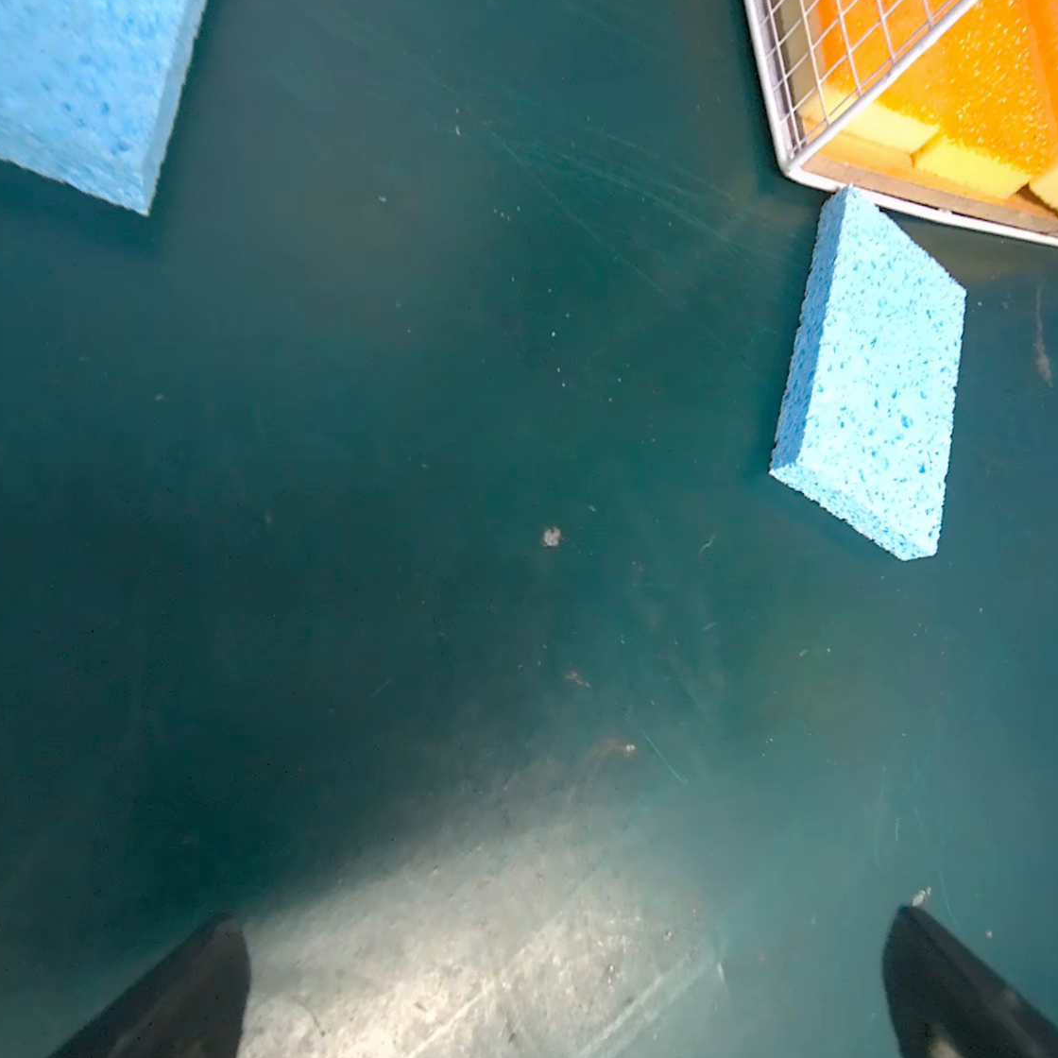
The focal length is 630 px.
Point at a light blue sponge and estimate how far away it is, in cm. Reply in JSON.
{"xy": [876, 356], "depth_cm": 23.9}
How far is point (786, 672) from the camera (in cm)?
21.7
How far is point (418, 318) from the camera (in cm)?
17.3
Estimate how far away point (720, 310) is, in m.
0.225
